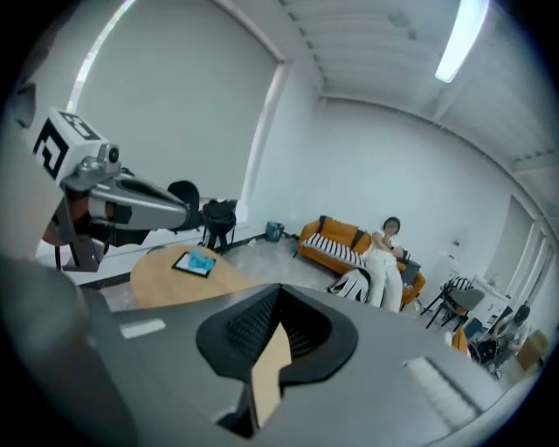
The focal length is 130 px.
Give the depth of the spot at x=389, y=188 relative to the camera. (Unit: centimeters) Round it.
163 centimeters.
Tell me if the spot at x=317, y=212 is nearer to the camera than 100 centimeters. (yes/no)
No.
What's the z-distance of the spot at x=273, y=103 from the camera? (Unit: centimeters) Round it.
130 centimeters.
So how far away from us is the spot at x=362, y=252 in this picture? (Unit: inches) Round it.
66 inches.
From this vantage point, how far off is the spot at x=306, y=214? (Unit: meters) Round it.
2.38 meters.
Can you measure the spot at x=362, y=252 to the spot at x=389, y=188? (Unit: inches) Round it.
42 inches.
